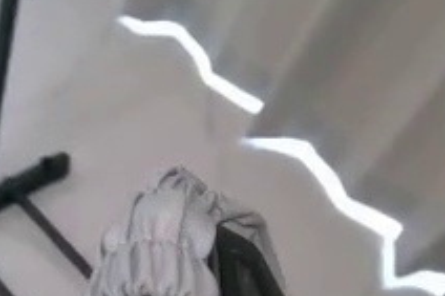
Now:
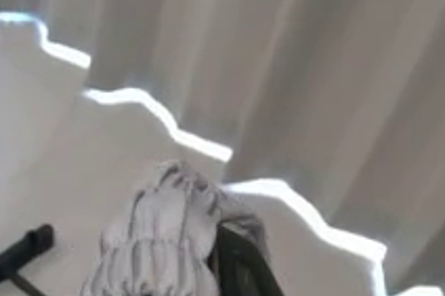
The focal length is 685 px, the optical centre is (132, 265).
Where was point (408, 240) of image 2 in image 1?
[425, 223]
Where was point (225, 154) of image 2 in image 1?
[255, 105]
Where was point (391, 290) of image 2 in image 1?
[399, 271]
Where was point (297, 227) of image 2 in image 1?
[313, 192]
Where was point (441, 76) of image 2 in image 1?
out of view
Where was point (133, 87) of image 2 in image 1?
[171, 20]
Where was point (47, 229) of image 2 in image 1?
[63, 158]
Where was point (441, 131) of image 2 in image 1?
out of view
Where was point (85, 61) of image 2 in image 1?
out of view
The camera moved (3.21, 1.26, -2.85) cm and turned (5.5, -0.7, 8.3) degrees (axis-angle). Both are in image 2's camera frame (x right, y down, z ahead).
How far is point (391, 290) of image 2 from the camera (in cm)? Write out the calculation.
Same point in image 1: (399, 271)
Lens distortion: small
With the camera's turn undone = (399, 271) rotated by (-5.5, 0.7, -8.3) degrees = (412, 297)
Shift in x = 412 - 391 = 21 px
Pixels from centre = 412 - 132 = 280 px
Depth = (focal length × move right - pixels from centre × move ahead) / shift = (685 × 3.21 - 280 × (-2.85)) / 21 = (2198.85 - (-798)) / 21 = 2996.85 / 21 = 142.7 cm
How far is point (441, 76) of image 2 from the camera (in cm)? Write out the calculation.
Same point in image 1: out of view, so can't triangulate
Estimated depth ≈ 120.7 cm
